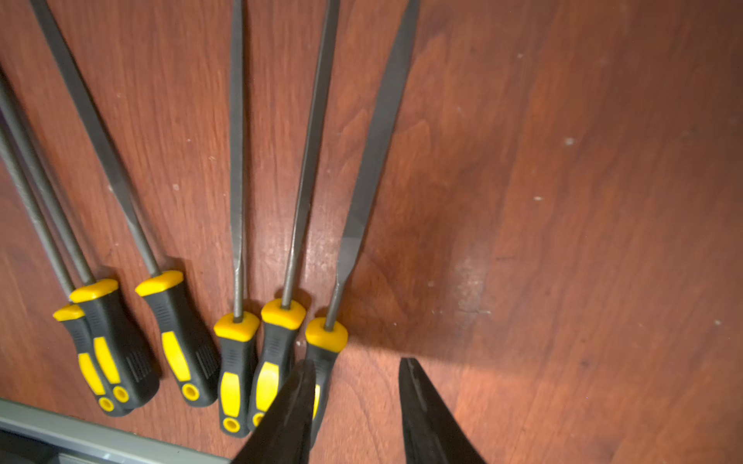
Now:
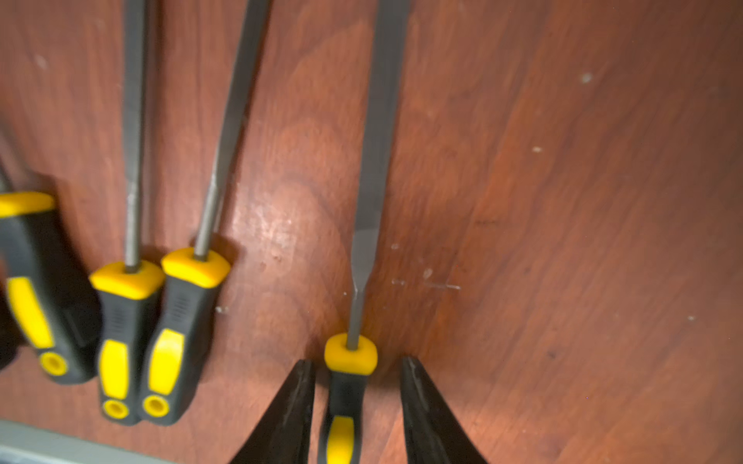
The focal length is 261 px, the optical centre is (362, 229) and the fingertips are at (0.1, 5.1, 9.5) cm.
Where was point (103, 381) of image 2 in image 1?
[223, 403]
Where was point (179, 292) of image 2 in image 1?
[273, 334]
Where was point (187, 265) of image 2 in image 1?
[277, 313]
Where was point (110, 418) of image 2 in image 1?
[227, 432]
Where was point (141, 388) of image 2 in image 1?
[249, 408]
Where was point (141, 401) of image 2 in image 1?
[250, 418]
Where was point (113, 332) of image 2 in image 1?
[228, 366]
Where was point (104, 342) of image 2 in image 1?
[223, 374]
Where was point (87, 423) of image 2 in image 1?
[203, 437]
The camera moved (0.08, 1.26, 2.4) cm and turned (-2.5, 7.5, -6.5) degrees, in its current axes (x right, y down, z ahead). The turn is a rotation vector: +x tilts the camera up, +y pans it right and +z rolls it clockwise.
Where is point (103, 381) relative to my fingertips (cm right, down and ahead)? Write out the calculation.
Match in image 1: (223, 403)
Lens distortion: small
Corrected for the turn = (223, 403) rotated by (2.5, -7.5, 6.5) degrees = (160, 382)
Parallax in x = 160 - 103 = 57 px
Pixels from centre = 160 - 362 = -202 px
Depth = (focal length * move right - pixels from centre * move ahead) / parallax = (261 * 0.08 - (-202) * 2.4) / 57 = (20.88 - (-484.8)) / 57 = 505.68 / 57 = 8.9 cm
Right of the camera ~ -8.8 cm
Down from the camera ~ 4.9 cm
Offset = (right, down, depth) - fingertips = (-8.8, 4.9, 8.9) - (0.1, 5.1, 9.5) = (-8.9, -0.2, -0.6) cm
Between the fingers? no
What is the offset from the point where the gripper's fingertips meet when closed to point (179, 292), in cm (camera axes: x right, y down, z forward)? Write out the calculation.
Match in image 1: (273, 334)
Lens distortion: small
Corrected for the turn = (273, 334) rotated by (2.5, -7.5, 6.5) degrees = (223, 314)
Parallax in x = 223 - 179 = 44 px
Pixels from centre = 223 - 362 = -139 px
Depth = (focal length * move right - pixels from centre * move ahead) / parallax = (261 * 0.08 - (-139) * 2.4) / 44 = (20.88 - (-333.6)) / 44 = 354.48 / 44 = 8.1 cm
Right of the camera ~ -5.7 cm
Down from the camera ~ 1.8 cm
Offset = (right, down, depth) - fingertips = (-5.7, 1.8, 8.1) - (0.1, 5.1, 9.5) = (-5.8, -3.3, -1.4) cm
Between the fingers? no
